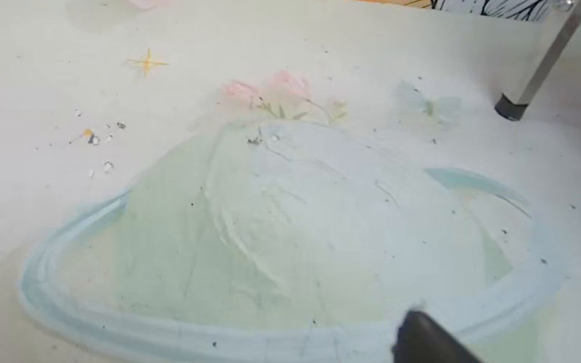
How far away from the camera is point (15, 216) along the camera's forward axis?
231mm

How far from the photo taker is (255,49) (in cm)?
36.8

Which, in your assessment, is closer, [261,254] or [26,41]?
[261,254]

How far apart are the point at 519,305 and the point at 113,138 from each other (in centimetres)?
21.6

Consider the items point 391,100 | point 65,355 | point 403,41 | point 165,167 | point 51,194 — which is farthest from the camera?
point 403,41

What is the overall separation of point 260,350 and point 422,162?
0.512 ft

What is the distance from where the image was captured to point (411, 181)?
0.319 metres

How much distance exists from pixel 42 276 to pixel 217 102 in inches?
5.91

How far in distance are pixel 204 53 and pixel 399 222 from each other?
0.536 feet

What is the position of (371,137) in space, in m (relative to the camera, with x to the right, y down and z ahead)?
(0.048, -0.028, 0.336)

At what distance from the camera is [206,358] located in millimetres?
222

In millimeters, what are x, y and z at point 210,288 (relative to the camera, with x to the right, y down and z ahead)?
(-38, 45, 241)

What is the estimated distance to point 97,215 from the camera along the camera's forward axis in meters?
0.245

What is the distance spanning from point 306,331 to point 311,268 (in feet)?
0.098

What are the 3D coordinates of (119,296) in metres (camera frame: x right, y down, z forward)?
(-0.077, 0.049, 0.225)

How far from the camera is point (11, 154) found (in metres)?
0.251

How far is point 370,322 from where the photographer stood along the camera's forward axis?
0.255 meters

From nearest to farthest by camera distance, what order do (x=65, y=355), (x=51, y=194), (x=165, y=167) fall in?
(x=65, y=355) → (x=51, y=194) → (x=165, y=167)

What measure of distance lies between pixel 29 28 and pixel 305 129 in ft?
0.685

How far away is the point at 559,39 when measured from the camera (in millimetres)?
340

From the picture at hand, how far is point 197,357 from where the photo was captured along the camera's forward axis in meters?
0.221

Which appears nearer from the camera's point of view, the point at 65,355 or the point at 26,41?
the point at 65,355

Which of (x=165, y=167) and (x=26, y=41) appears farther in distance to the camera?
(x=26, y=41)
